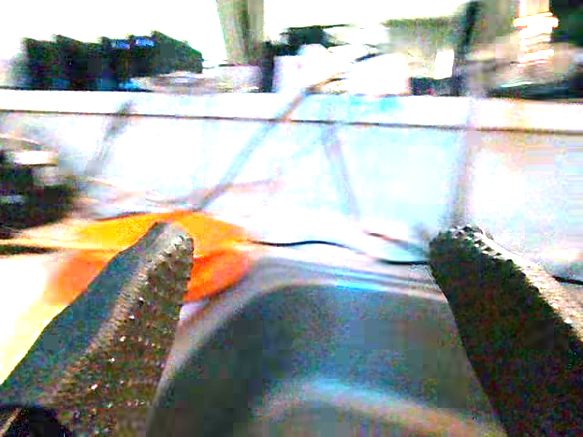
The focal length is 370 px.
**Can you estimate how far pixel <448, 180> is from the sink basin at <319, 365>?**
Around 0.282 meters, point to point.

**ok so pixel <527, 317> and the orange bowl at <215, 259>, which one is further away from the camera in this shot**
It's the orange bowl at <215, 259>.

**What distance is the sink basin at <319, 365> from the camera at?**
I'd say 0.457 meters.

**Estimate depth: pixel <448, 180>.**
Pixel <448, 180> sits about 0.456 meters away.

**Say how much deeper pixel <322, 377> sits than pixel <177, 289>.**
Depth difference is 0.374 meters.

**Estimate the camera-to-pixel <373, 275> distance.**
Roughly 0.466 meters from the viewpoint.

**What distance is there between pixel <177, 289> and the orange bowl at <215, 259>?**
Approximately 0.324 meters.

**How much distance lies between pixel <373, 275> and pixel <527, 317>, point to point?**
They're about 0.408 meters apart.

